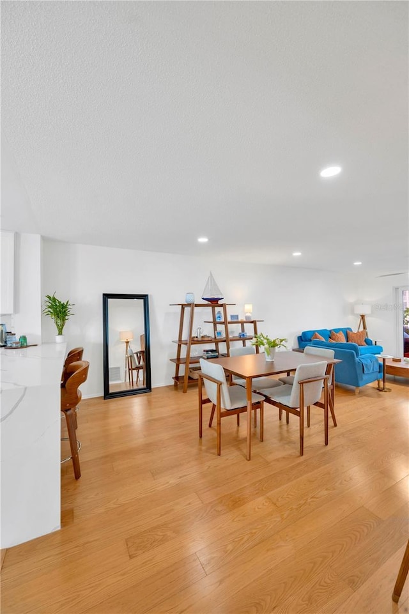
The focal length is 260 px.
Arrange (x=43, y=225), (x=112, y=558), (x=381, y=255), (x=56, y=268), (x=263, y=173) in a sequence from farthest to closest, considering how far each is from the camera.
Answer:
(x=381, y=255)
(x=56, y=268)
(x=43, y=225)
(x=263, y=173)
(x=112, y=558)

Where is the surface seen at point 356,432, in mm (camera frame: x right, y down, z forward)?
(1685, 1398, 2848)

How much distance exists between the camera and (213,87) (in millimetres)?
1213

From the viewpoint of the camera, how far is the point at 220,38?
986 mm

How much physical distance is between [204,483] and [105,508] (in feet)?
2.45

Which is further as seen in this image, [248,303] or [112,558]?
[248,303]

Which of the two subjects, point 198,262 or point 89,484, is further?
point 198,262

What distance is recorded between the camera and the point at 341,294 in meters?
7.65

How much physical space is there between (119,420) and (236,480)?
5.85ft

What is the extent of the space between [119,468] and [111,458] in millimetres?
202

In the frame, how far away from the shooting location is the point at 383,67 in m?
1.12

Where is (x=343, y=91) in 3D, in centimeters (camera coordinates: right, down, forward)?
(67, -104, 123)

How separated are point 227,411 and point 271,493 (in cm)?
77

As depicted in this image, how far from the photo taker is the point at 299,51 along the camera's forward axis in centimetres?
104

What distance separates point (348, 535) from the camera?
5.14 ft

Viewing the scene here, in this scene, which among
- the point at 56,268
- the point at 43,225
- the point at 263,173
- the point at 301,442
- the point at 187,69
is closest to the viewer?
the point at 187,69

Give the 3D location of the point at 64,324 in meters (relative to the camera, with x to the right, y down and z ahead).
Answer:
(-2.04, 0.25, 3.73)

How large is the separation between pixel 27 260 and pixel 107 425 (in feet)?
7.70

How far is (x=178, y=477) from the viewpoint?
7.00ft

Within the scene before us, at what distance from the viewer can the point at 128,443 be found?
8.87 feet

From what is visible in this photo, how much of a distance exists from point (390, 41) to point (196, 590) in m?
2.59

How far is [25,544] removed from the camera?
1.56 metres
